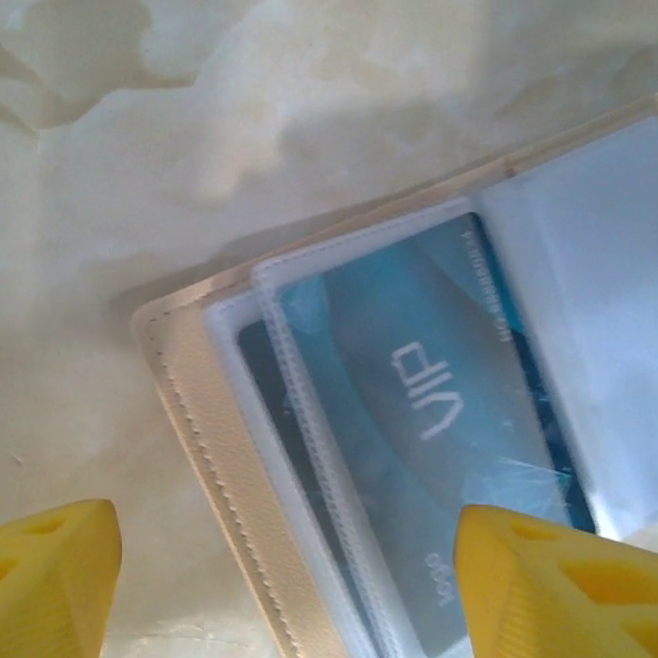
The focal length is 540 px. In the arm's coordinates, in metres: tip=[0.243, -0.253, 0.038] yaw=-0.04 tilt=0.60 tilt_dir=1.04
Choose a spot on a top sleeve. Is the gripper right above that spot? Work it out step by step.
Top sleeve: at (621, 259)
Where the gripper would land: (250, 497)
Offset right in the image ≈ 0.099 m
Offset up in the image ≈ 0.058 m
Image right, in the arm's axes = (cos(yaw), sin(yaw)) = (cos(-0.04), sin(-0.04)) = (0.999, -0.040)
Image up, in the arm's axes = (-sin(yaw), cos(yaw)) = (0.040, 0.999)
Move = offset right × image right + offset up × image up = 0.099 × (0.999, -0.040) + 0.058 × (0.040, 0.999) = (0.101, 0.054) m
Goal = tip + move = (0.243, -0.253) + (0.101, 0.054) = (0.344, -0.199) m
Length of the move = √(0.101² + 0.054²) = 0.115 m
Lined up (within 0.02 m)? 0.115 ≥ 0.02, so no
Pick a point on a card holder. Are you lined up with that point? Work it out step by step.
Card holder: at (189, 413)
Where the gripper would land: (250, 497)
Offset right in the image ≈ -0.014 m
Offset up in the image ≈ 0.018 m
Image right, in the arm's axes = (cos(yaw), sin(yaw)) = (cos(-0.04), sin(-0.04)) = (0.999, -0.040)
Image up, in the arm's axes = (-sin(yaw), cos(yaw)) = (0.040, 0.999)
Move = offset right × image right + offset up × image up = -0.014 × (0.999, -0.040) + 0.018 × (0.040, 0.999) = (-0.013, 0.019) m
Goal = tip + move = (0.243, -0.253) + (-0.013, 0.019) = (0.230, -0.234) m
Length of the move = √((-0.013)² + 0.019²) = 0.023 m
Lined up (within 0.02 m)? 0.023 ≥ 0.02, so no
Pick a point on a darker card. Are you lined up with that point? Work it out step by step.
Darker card: at (262, 359)
Where the gripper would land: (250, 497)
Offset right in the image ≈ -0.001 m
Offset up in the image ≈ 0.030 m
Image right, in the arm's axes = (cos(yaw), sin(yaw)) = (cos(-0.04), sin(-0.04)) = (0.999, -0.040)
Image up, in the arm's axes = (-sin(yaw), cos(yaw)) = (0.040, 0.999)
Move = offset right × image right + offset up × image up = -0.001 × (0.999, -0.040) + 0.030 × (0.040, 0.999) = (0.000, 0.030) m
Goal = tip + move = (0.243, -0.253) + (0.000, 0.030) = (0.243, -0.223) m
Length of the move = √(0.000² + 0.030²) = 0.030 m
Lined up (within 0.02 m)? 0.030 ≥ 0.02, so no
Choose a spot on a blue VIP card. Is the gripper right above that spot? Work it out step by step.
Blue VIP card: at (428, 398)
Where the gripper would land: (250, 497)
Offset right in the image ≈ 0.037 m
Offset up in the image ≈ 0.022 m
Image right, in the arm's axes = (cos(yaw), sin(yaw)) = (cos(-0.04), sin(-0.04)) = (0.999, -0.040)
Image up, in the arm's axes = (-sin(yaw), cos(yaw)) = (0.040, 0.999)
Move = offset right × image right + offset up × image up = 0.037 × (0.999, -0.040) + 0.022 × (0.040, 0.999) = (0.038, 0.020) m
Goal = tip + move = (0.243, -0.253) + (0.038, 0.020) = (0.281, -0.233) m
Length of the move = √(0.038² + 0.020²) = 0.043 m
Lined up (within 0.02 m)? 0.043 ≥ 0.02, so no
